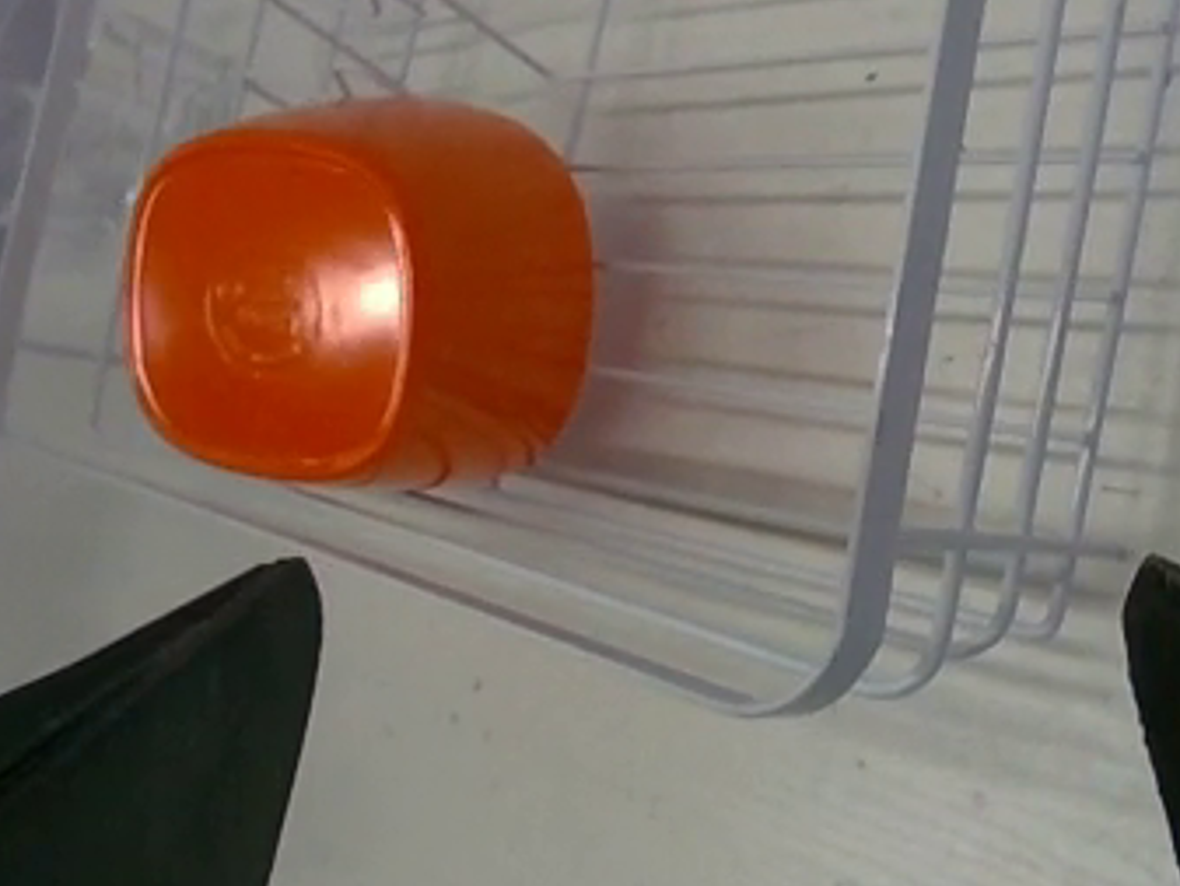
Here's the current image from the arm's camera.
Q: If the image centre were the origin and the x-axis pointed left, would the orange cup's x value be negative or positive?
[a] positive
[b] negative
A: [a]
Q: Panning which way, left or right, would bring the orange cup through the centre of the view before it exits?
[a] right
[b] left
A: [b]
